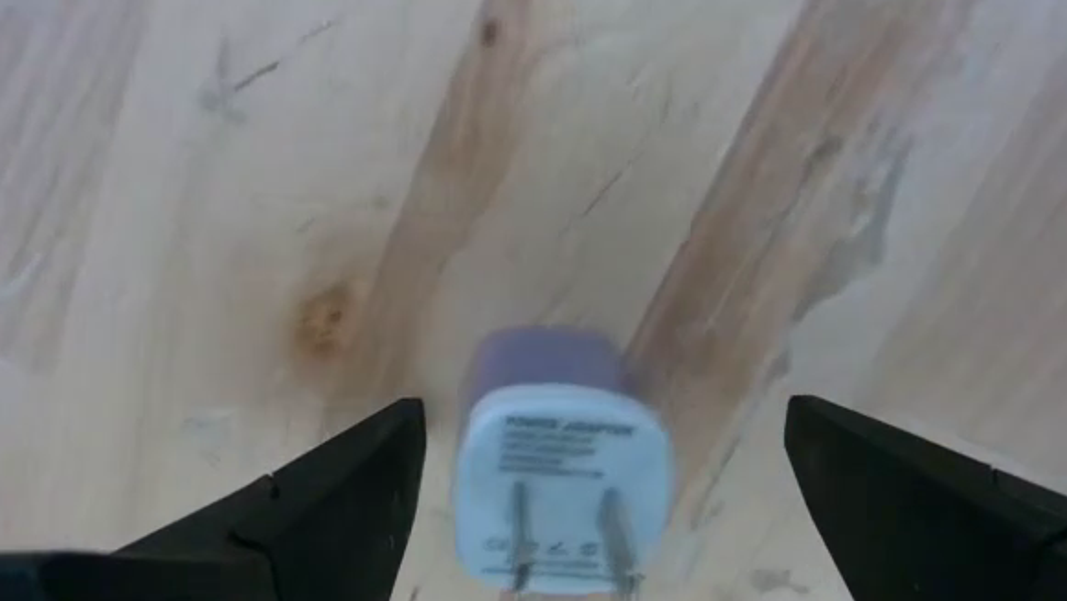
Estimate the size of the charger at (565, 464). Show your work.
True span ~ 4.3 cm
Edge pixels: (549, 592), (582, 332)
Apparent span = sqrt((582 - 549)**2 + (592 - 332)**2) = 262 px
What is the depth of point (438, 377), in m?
0.110
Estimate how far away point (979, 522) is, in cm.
6.4
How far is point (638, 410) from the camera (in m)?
0.077
